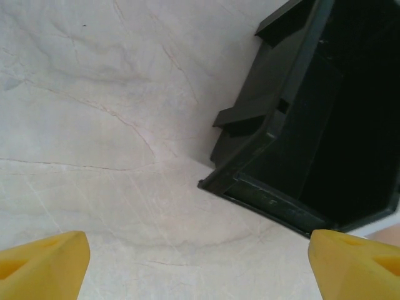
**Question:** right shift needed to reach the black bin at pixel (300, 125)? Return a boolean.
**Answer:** True

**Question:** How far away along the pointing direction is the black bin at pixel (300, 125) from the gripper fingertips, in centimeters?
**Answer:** 15 cm.

